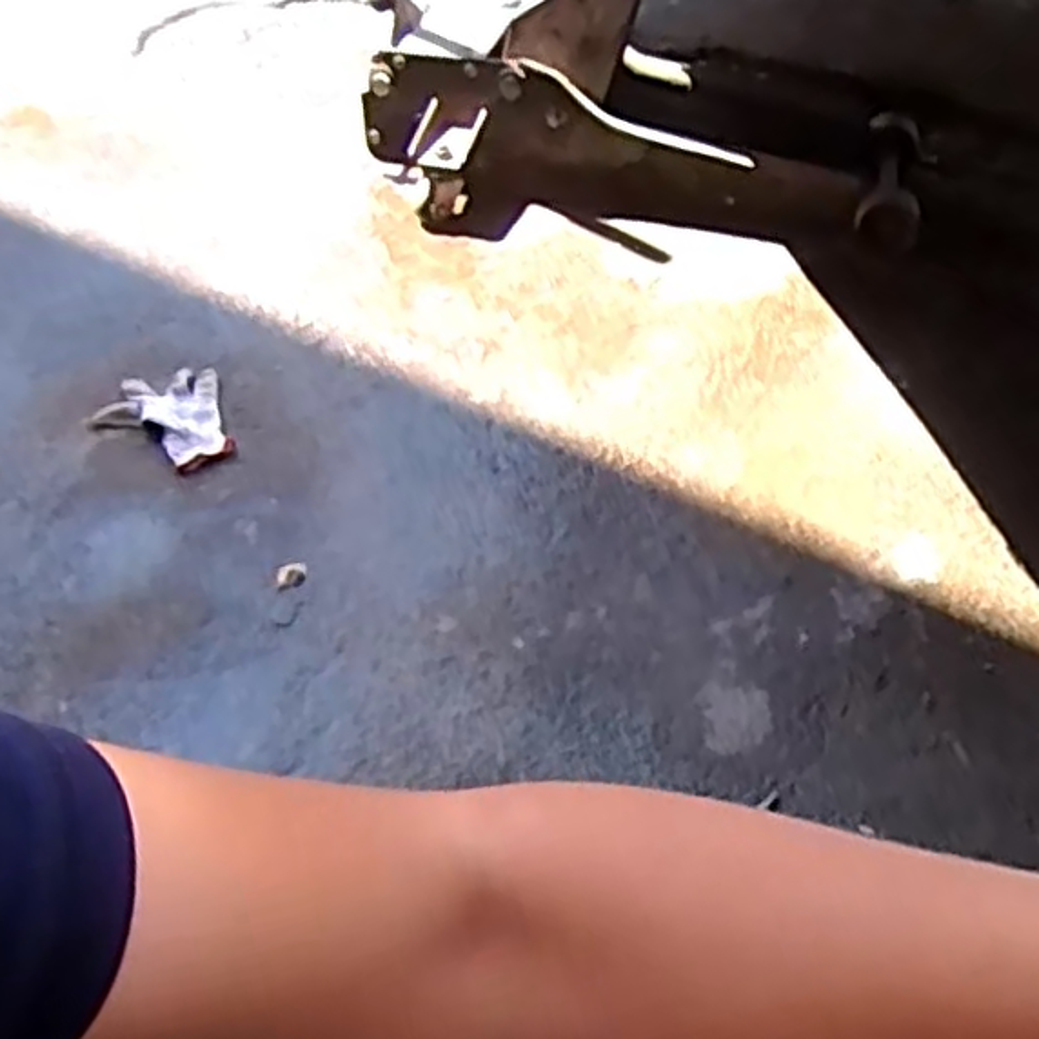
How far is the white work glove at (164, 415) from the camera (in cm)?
117.2
